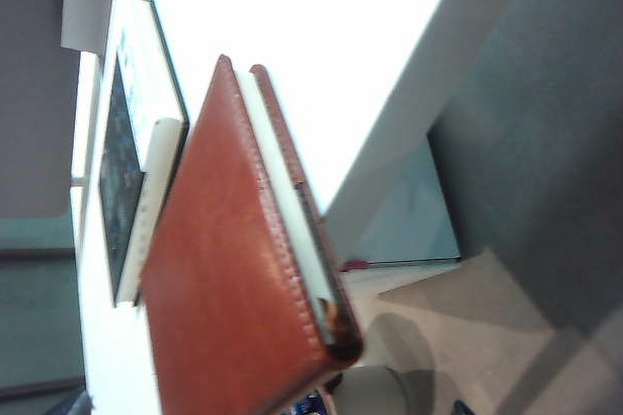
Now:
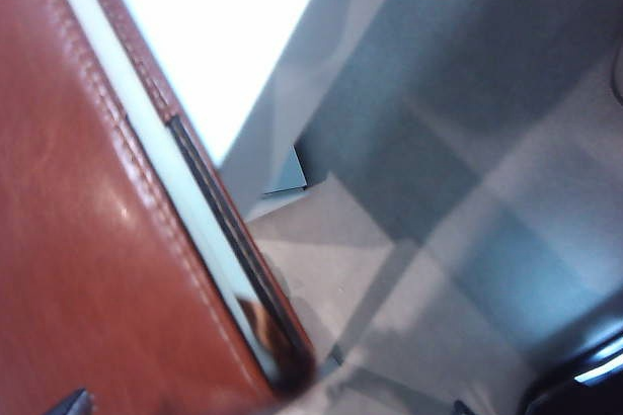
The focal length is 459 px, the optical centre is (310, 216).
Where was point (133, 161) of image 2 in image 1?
[270, 208]
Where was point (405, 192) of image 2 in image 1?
[571, 276]
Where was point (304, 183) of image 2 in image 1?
[458, 255]
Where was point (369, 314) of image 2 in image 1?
[521, 405]
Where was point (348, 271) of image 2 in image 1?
[501, 354]
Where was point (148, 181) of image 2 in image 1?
[276, 221]
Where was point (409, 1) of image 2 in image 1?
[583, 81]
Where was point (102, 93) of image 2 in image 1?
[258, 167]
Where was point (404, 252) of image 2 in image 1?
[567, 342]
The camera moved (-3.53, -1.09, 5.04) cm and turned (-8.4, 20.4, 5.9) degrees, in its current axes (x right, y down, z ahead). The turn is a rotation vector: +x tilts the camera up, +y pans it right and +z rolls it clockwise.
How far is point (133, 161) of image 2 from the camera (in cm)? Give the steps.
In image 1: (270, 208)
Lens distortion: small
With the camera's turn undone = (270, 208) rotated by (8.4, -20.4, -5.9) degrees = (86, 149)
Parallax in x = 86 - 133 = -47 px
Pixels from centre = 86 - 310 = -224 px
Depth = (focal length * move right - pixels from centre * move ahead) / parallax = (459 * (-3.53) - (-224) * 5.04) / (-47) = (-1620.27 - (-1128.96)) / (-47) = -491.31 / (-47) = 10.5 cm
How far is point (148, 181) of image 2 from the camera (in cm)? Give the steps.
In image 1: (276, 221)
Lens distortion: small
With the camera's turn undone = (276, 221) rotated by (8.4, -20.4, -5.9) degrees = (95, 163)
Parallax in x = 95 - 148 = -53 px
Pixels from centre = 95 - 310 = -215 px
Depth = (focal length * move right - pixels from centre * move ahead) / parallax = (459 * (-3.53) - (-215) * 5.04) / (-53) = (-1620.27 - (-1083.6)) / (-53) = -536.67 / (-53) = 10.1 cm
